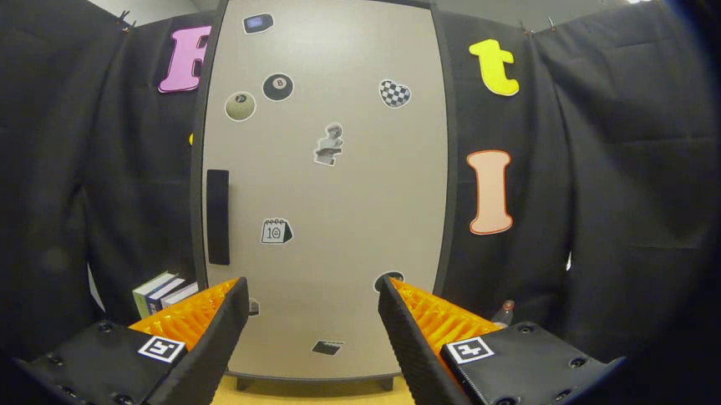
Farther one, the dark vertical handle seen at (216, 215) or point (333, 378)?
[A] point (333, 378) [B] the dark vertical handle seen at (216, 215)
[A] point (333, 378)
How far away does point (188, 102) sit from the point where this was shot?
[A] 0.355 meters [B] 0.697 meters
[B] 0.697 meters
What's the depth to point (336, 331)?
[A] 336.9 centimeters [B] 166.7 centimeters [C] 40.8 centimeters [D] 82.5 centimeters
[C] 40.8 centimeters
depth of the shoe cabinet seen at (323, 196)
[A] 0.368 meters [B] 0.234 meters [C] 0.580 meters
[A] 0.368 meters
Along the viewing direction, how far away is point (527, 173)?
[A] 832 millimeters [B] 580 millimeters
[A] 832 millimeters
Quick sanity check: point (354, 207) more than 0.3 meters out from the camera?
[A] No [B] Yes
[B] Yes
